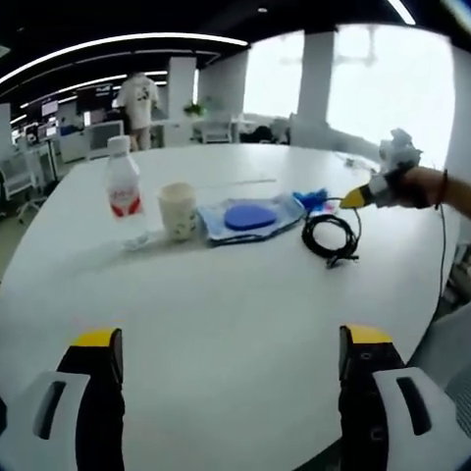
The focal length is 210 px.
Query: Check the length of the cup.
Result: 3.9 inches
Query: which of the bottle and the cup does the camera see from farther away
Result: The cup
Query: I need the width of the cup.
Result: 2.2 inches
